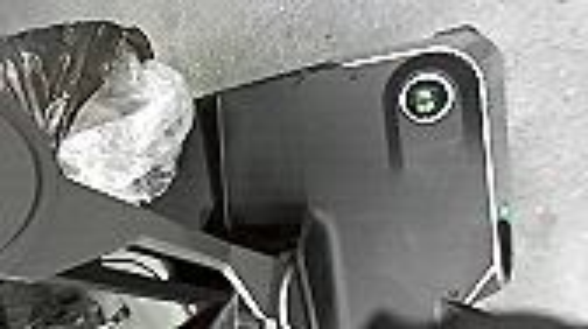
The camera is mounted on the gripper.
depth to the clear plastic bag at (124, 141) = 40.5 cm
